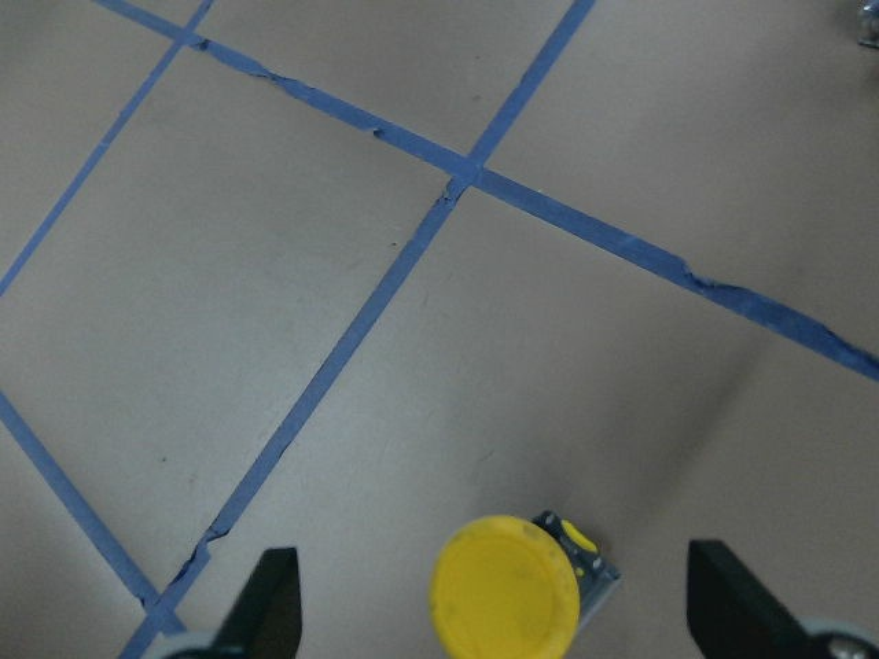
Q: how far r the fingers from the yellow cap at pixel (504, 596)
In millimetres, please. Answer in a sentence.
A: Measured at the fingertips, my distance to the yellow cap at pixel (504, 596) is 9 mm.
